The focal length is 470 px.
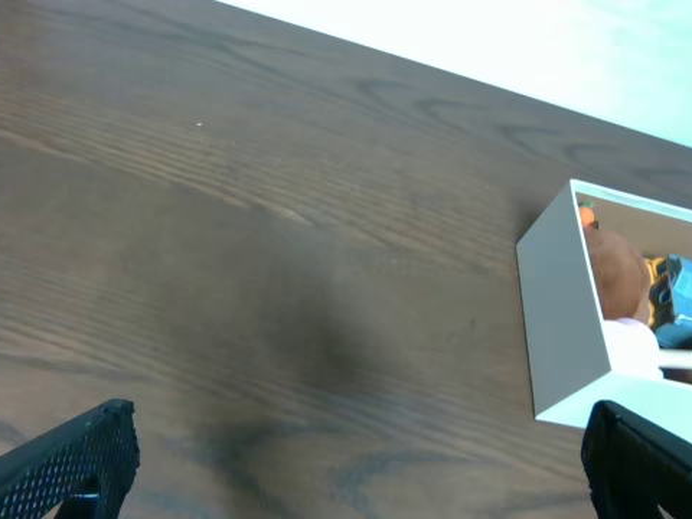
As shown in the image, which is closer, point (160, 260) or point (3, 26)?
point (160, 260)

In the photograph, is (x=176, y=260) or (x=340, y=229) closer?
(x=176, y=260)

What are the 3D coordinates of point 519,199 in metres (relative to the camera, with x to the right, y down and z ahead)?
(0.201, -0.069, 0.538)

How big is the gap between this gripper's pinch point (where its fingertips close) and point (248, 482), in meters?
0.258

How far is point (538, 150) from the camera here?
23.62 inches

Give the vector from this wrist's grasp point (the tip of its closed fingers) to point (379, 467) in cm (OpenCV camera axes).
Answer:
(2.4, 11.7, 24.3)

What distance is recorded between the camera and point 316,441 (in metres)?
0.340

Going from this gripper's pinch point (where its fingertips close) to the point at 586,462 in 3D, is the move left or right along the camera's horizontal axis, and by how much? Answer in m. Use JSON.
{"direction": "right", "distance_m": 0.047}

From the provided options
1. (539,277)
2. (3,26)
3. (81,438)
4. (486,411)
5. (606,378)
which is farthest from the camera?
(3,26)

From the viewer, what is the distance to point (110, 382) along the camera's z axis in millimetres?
334

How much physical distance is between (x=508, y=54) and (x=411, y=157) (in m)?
0.234

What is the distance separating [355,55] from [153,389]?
0.505 metres

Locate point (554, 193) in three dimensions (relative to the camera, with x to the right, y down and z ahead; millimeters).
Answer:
(250, -79, 557)

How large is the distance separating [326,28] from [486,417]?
1.788ft

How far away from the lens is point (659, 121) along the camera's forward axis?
0.664 meters

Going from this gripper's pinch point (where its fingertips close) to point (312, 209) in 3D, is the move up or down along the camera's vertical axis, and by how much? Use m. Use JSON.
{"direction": "up", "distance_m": 0.083}

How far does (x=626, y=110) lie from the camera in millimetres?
660

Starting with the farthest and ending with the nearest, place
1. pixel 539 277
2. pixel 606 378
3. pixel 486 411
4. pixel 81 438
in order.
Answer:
pixel 539 277 > pixel 486 411 > pixel 606 378 > pixel 81 438

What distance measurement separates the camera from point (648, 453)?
0.238 ft

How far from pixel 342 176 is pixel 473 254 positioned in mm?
159

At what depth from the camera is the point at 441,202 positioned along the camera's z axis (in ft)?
1.666

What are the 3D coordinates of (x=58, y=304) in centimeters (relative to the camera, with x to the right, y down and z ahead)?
(-22.0, 3.5, 35.9)

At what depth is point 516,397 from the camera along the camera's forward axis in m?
0.392

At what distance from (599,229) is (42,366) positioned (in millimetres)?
456

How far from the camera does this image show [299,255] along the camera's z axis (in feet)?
1.409

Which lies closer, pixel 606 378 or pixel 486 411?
pixel 606 378

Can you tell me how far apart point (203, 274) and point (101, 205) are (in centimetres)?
11.6
